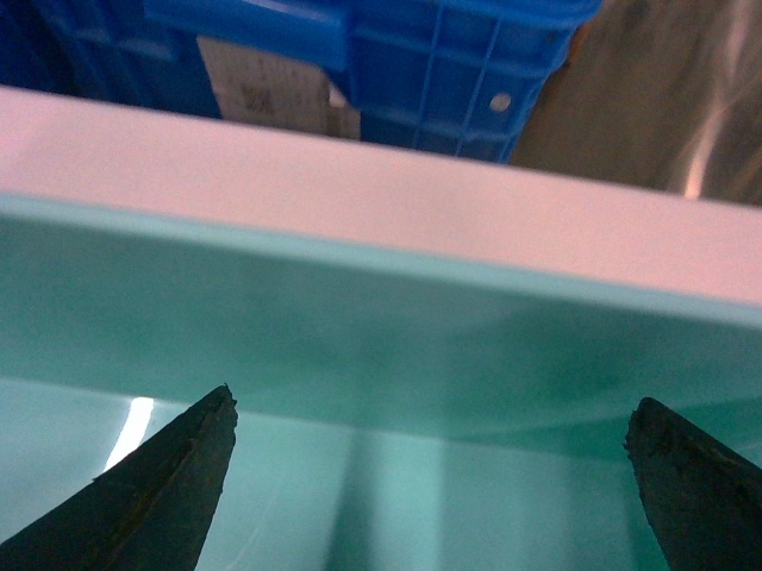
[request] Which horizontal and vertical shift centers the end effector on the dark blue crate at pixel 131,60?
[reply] Left: 16.5 cm, up: 5.1 cm
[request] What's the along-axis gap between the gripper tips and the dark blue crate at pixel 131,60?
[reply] 23.5 cm
